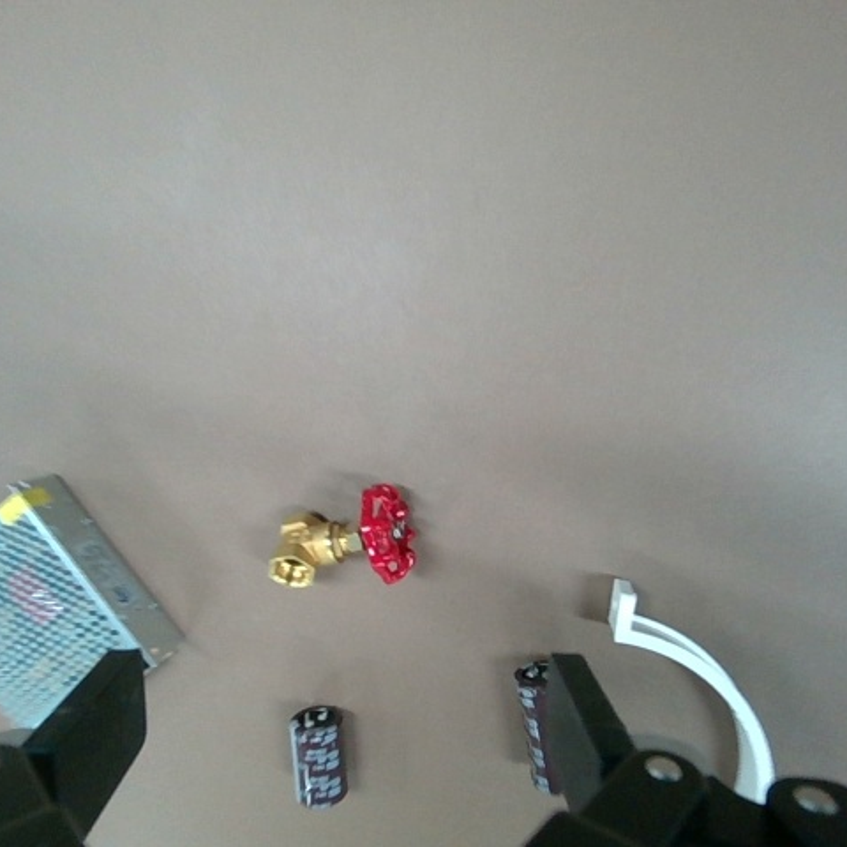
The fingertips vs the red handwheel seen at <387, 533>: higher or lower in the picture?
lower
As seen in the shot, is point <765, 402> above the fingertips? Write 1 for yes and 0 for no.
1
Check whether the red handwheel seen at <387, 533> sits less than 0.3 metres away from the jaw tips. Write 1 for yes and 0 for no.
1
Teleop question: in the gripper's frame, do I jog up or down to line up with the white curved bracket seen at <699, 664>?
down
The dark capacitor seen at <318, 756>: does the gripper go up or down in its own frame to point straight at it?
down
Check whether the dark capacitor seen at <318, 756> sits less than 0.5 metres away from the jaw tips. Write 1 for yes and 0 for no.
1
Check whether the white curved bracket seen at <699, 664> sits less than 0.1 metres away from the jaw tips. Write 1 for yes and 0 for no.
0
